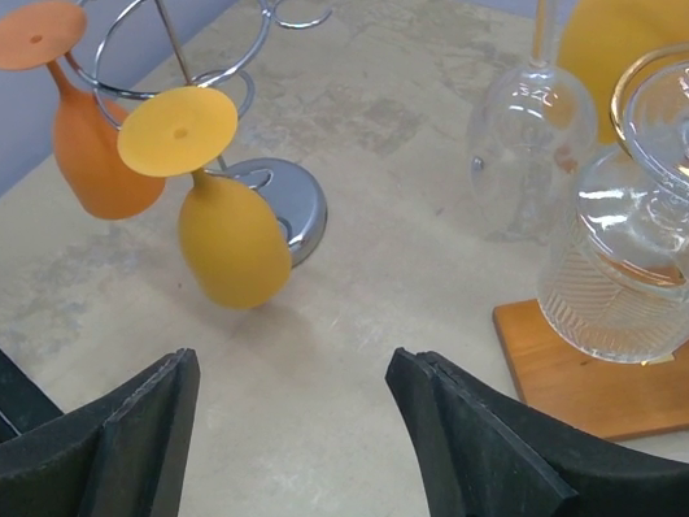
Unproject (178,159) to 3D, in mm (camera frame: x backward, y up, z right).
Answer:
(-321, 58, -97)

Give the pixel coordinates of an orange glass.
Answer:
[94, 155]

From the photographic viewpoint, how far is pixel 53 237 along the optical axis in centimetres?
62.3

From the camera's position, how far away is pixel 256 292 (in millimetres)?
456

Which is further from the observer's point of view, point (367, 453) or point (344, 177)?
point (344, 177)

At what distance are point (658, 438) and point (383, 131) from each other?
399 millimetres

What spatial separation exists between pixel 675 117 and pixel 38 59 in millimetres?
372

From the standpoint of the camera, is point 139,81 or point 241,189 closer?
point 241,189

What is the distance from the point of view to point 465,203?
576 mm

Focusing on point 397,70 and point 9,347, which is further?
point 397,70

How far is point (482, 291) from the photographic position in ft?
1.700

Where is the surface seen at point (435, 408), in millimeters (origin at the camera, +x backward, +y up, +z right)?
(-118, -31, 18)

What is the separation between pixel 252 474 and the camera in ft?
1.485

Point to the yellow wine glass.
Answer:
[234, 240]

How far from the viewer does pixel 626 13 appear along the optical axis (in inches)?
12.15

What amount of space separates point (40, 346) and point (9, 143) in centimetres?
29.7

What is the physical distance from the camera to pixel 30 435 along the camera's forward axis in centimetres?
8.0

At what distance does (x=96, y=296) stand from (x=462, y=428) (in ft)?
1.796

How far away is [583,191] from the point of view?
21.3cm
